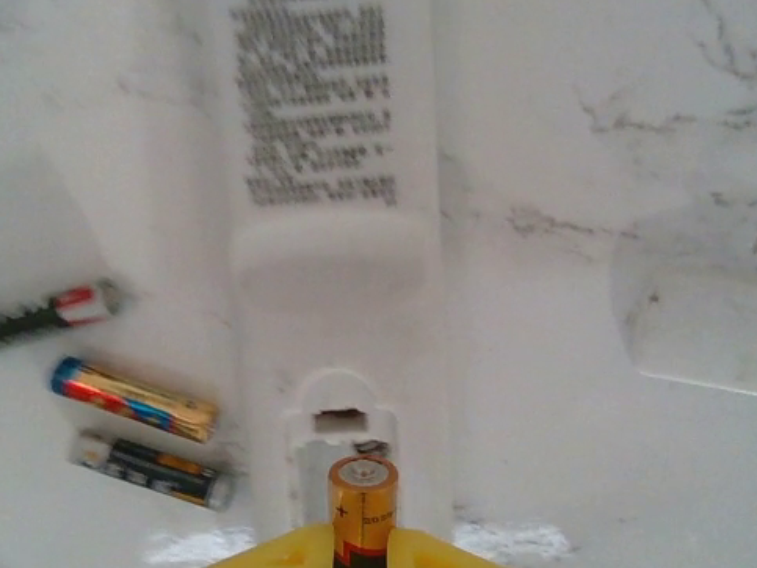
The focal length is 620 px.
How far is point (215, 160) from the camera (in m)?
0.149
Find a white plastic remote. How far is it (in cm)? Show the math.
Pixel: (320, 22)
Opposite edges: (230, 242), (437, 233)
Size in the image = √((437 − 230)² + (242 − 233)²) = 207 px
True size ≈ 4.5 cm
Depth = focal length × true size ÷ size in the image = 620 × 4.5 ÷ 207 = 13.5 cm
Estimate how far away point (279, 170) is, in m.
0.129
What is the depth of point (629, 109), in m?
0.139
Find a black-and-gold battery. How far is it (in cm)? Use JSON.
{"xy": [362, 480], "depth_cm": 8.4}
